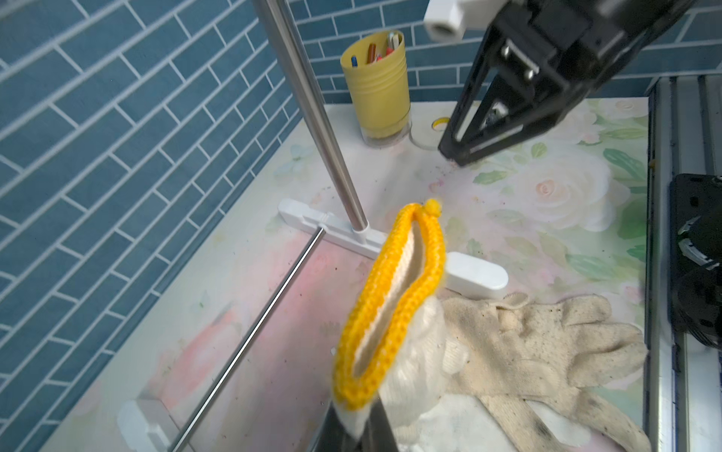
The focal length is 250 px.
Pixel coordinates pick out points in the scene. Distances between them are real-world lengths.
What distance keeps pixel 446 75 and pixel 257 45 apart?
0.454 m

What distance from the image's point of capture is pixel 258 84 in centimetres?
63.8

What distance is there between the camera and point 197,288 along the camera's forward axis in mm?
478

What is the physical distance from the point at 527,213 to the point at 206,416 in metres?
0.523

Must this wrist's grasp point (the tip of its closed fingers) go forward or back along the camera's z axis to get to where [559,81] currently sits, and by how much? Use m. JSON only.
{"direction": "forward", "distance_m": 0.051}

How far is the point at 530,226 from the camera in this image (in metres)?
0.352

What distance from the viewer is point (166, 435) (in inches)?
13.36

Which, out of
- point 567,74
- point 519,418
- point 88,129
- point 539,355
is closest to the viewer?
point 567,74

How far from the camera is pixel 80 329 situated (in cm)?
42.9

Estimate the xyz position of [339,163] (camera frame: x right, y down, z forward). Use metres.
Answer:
(-0.013, -0.075, 0.257)

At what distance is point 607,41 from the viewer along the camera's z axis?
133 mm

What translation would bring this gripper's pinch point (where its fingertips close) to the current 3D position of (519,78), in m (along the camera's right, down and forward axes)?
(0.104, -0.145, 0.062)

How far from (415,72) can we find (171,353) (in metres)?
0.713

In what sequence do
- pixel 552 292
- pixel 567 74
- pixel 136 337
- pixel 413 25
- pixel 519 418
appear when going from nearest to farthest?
pixel 567 74
pixel 519 418
pixel 552 292
pixel 136 337
pixel 413 25

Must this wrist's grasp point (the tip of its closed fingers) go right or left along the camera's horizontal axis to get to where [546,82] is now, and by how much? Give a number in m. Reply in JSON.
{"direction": "right", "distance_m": 0.117}

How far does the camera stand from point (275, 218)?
516 millimetres

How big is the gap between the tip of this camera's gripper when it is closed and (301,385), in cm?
27.5

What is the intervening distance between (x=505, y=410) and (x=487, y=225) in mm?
219

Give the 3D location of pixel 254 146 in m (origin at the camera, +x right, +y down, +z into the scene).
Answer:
(-0.258, -0.234, 0.661)

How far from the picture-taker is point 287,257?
452 mm

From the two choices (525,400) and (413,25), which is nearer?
(525,400)

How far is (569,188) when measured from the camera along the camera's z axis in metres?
0.365

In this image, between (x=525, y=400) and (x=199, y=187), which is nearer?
(x=525, y=400)

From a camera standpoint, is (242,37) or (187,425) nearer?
(187,425)

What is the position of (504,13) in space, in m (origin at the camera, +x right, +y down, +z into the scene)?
(0.092, -0.130, 0.154)

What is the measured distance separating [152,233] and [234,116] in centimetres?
30.2

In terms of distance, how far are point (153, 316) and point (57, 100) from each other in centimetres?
34.4
